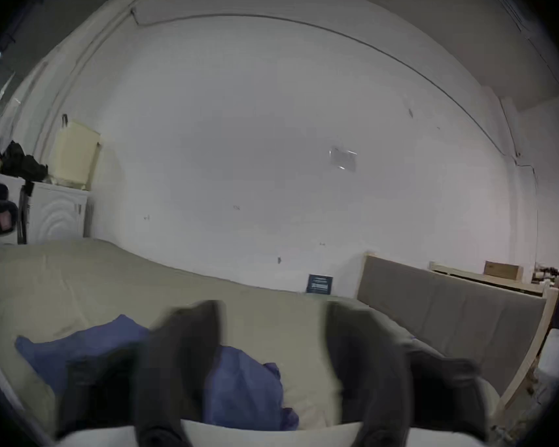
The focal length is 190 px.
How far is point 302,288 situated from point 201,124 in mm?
1352

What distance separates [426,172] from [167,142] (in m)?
2.236

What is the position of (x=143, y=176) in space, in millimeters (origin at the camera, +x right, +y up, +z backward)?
(-985, 341, -1085)

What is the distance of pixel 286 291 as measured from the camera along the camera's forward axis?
1.150m

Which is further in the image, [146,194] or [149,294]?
[146,194]

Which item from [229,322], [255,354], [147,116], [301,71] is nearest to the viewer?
[255,354]

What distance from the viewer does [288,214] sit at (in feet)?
3.972

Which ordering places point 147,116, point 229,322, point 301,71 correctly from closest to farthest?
point 229,322, point 147,116, point 301,71

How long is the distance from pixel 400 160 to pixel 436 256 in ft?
3.209

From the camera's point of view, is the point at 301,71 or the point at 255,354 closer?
the point at 255,354

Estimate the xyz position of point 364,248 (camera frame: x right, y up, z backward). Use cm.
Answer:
(62.6, -18.3, -127.3)

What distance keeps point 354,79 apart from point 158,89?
1.754 m

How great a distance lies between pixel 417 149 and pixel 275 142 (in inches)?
54.02

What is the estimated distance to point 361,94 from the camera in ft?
4.285

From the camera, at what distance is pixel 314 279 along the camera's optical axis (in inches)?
48.07

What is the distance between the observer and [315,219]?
1232 millimetres

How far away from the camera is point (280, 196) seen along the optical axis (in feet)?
3.954

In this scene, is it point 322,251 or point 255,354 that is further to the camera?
point 322,251

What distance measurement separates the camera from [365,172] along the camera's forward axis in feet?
4.226

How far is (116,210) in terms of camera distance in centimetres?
105.6

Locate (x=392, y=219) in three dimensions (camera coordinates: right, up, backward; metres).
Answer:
(0.902, 0.032, -1.309)

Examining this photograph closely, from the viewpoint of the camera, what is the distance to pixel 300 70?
4.036 ft

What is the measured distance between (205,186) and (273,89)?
91.1 cm
